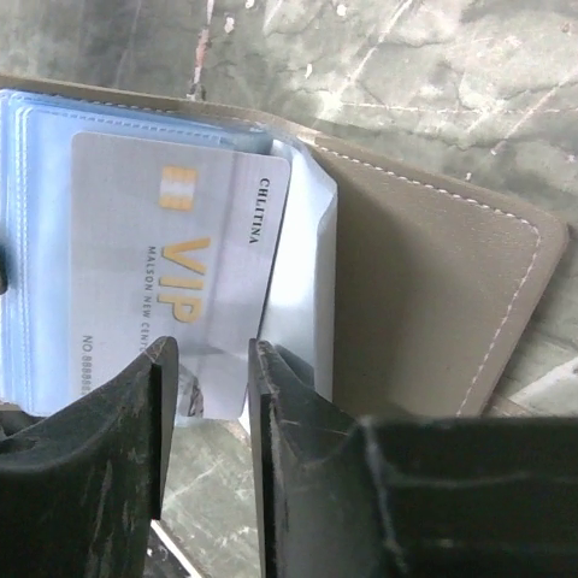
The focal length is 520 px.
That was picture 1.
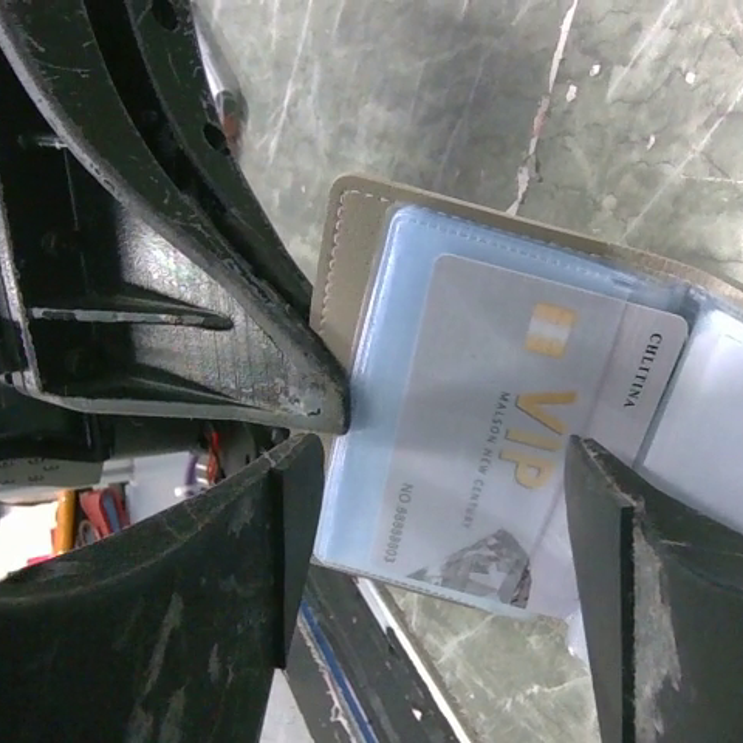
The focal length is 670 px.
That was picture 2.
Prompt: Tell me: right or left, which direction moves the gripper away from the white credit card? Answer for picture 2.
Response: Left

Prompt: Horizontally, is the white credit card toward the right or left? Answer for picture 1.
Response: Left

